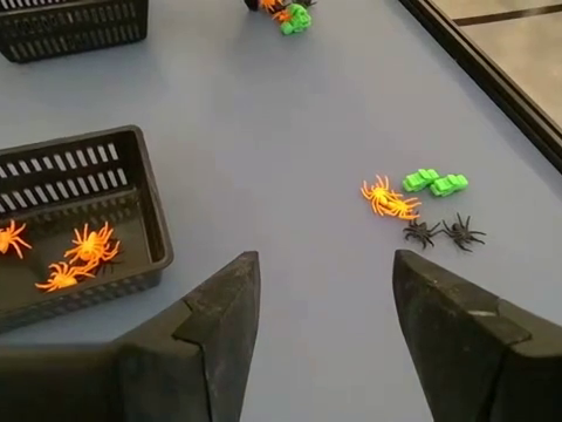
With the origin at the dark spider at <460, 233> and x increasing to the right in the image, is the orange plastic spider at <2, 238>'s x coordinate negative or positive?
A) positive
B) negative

B

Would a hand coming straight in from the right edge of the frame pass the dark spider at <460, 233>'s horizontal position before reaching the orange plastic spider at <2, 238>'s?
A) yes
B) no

A

